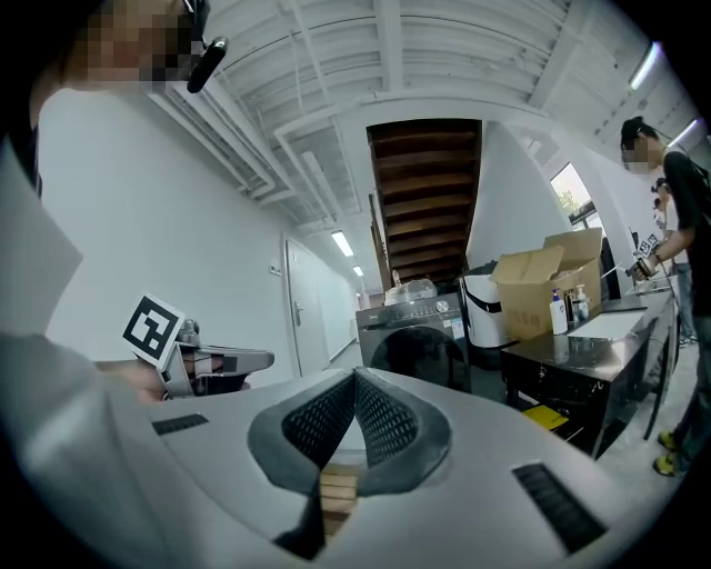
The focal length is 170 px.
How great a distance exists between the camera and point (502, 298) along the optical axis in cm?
98.6

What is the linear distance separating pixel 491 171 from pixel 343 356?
3.746 m

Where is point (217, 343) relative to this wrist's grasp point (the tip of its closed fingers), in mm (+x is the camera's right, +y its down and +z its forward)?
(-984, 351, 827)

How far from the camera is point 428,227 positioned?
78.24 inches

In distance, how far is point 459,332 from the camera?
0.794 meters

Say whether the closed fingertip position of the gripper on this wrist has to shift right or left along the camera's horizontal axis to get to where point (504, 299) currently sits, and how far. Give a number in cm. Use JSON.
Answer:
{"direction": "right", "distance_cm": 104.1}

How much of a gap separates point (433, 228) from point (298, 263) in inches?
78.77

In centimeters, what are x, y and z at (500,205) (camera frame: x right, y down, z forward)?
(156.5, -89.8, 140.8)

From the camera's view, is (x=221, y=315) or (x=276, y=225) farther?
(x=276, y=225)

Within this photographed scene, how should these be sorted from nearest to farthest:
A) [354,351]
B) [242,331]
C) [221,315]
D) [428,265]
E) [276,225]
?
[221,315] → [242,331] → [276,225] → [428,265] → [354,351]

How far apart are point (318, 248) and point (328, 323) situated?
4.978 feet

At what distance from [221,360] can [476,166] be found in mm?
2460

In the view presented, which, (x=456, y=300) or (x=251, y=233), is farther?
(x=251, y=233)

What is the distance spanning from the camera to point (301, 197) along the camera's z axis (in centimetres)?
188.4

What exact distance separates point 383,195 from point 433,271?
1.599m

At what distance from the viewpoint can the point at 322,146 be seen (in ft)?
4.657

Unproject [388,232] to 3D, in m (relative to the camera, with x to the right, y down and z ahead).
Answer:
(0.377, -0.679, 2.045)

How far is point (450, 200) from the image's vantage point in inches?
69.75

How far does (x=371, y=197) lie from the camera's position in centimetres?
206.9

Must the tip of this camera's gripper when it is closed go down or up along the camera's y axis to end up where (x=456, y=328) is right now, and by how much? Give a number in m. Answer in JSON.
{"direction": "down", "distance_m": 0.170}

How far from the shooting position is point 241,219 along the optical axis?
1.366 m

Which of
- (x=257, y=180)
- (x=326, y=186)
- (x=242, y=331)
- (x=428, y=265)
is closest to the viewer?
(x=242, y=331)

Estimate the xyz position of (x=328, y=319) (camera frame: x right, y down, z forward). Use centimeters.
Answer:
(-57.3, 62.9, 310.6)

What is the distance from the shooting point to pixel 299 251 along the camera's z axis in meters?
2.475

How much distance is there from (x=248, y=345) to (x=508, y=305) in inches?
79.80

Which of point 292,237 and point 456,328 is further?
point 292,237

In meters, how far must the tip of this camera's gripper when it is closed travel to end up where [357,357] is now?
3.220
